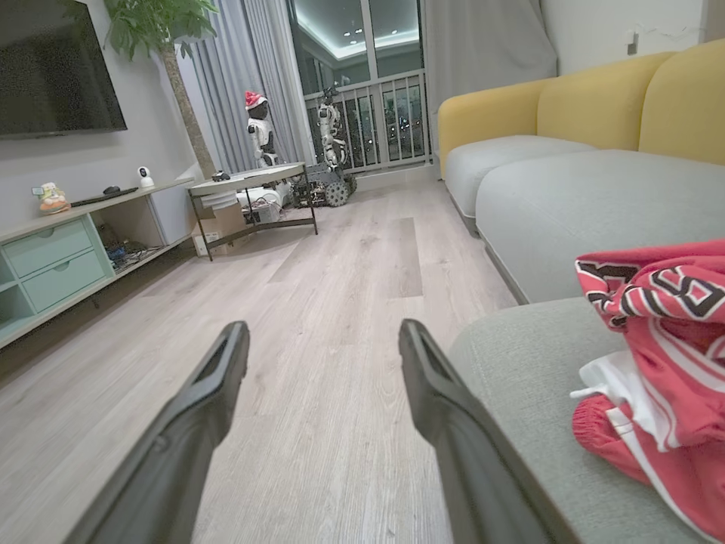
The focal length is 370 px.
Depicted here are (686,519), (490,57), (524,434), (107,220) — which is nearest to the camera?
(686,519)

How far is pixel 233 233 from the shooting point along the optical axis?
249.0 cm

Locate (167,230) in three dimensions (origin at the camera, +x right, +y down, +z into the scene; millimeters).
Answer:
(-1177, -252, 2174)

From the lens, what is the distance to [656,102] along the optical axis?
1.45m

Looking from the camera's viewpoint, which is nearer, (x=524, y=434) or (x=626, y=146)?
(x=524, y=434)

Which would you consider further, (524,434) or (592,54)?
(592,54)

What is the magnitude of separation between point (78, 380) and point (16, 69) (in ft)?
5.07

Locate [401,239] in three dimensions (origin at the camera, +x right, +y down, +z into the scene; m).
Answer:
(0.208, -0.171, 2.086)

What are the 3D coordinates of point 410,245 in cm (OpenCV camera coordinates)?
(24.3, -13.1, 198.2)

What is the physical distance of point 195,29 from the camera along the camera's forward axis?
2504 millimetres

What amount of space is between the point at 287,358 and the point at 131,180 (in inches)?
78.80

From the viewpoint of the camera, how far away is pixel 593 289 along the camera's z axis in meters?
0.33

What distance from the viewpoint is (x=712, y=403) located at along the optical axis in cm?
24.3

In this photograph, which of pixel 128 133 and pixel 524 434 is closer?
pixel 524 434

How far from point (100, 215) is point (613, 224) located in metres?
2.45

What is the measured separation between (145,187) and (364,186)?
83.95 inches

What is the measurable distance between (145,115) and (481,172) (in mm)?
2353

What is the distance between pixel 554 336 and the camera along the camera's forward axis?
17.81 inches

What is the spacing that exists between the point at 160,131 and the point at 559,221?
2840mm

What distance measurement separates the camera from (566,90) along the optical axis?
2.17 metres

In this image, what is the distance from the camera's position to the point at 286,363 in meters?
1.13

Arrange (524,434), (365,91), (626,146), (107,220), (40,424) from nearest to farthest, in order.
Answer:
1. (524,434)
2. (40,424)
3. (626,146)
4. (107,220)
5. (365,91)

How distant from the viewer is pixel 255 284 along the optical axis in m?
1.82
